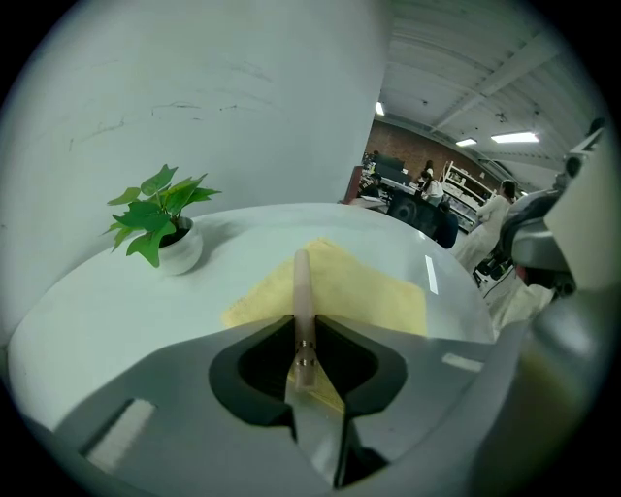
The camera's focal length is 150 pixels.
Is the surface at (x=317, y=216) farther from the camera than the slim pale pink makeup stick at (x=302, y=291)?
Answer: Yep
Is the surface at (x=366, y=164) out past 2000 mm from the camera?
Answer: Yep
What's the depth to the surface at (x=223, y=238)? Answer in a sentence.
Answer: The surface at (x=223, y=238) has a depth from the camera of 185 mm.
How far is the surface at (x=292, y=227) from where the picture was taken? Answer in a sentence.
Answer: In camera coordinates, the surface at (x=292, y=227) has a depth of 231 mm.
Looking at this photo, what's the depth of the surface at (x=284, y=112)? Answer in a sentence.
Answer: Along the camera's viewing axis, the surface at (x=284, y=112) is 334 mm out.
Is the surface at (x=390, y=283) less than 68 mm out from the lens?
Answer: Nope
